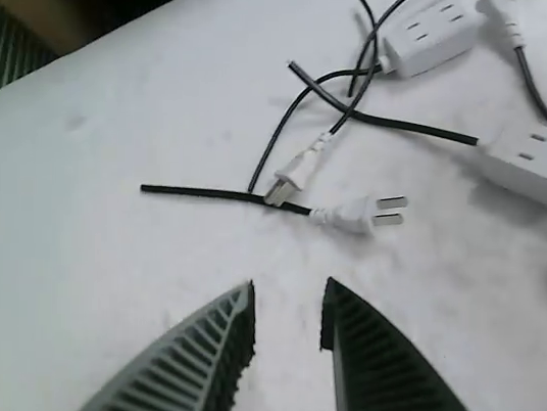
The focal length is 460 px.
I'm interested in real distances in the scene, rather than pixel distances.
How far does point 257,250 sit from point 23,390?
150 mm

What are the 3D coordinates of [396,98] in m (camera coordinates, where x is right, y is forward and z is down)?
(0.068, 0.256, -0.059)

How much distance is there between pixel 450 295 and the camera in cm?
20.4

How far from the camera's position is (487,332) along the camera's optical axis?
193 mm

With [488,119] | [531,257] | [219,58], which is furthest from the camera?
[219,58]

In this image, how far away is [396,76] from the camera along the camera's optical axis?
0.856 ft

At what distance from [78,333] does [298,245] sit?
0.436ft

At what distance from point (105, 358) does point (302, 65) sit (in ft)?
0.68

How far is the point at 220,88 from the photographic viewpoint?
308 millimetres

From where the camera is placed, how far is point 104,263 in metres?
0.27

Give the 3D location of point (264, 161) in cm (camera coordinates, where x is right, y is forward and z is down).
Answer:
(-0.5, 26.9, -2.6)

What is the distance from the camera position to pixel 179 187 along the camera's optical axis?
0.28 meters

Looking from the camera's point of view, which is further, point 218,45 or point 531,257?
point 218,45

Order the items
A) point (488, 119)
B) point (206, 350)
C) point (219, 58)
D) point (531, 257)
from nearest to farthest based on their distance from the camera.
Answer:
point (206, 350), point (531, 257), point (488, 119), point (219, 58)

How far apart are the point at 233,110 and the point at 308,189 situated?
0.271 feet

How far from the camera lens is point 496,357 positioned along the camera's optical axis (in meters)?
0.19

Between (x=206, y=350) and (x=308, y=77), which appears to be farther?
(x=308, y=77)

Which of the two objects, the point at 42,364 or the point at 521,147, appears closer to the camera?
the point at 521,147

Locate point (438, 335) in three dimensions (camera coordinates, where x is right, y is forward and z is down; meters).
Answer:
(0.070, 0.199, 0.055)

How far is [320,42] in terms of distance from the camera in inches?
11.77

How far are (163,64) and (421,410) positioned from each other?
310 mm

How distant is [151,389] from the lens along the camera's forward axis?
9.2 cm

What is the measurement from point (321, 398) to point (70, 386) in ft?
0.44
